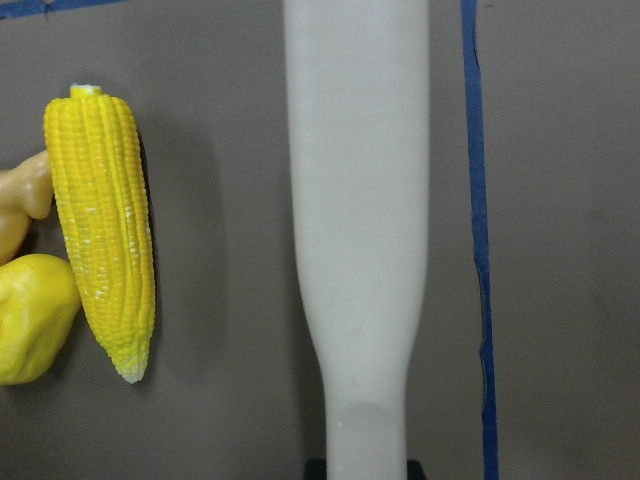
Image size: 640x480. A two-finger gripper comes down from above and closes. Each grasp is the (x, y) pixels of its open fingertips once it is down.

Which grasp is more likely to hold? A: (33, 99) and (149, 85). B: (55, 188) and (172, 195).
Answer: B

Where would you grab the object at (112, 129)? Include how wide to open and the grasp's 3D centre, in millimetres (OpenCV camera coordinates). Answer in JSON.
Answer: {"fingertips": [[72, 283], [183, 246]], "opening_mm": 83, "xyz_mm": [-130, 18, 309]}

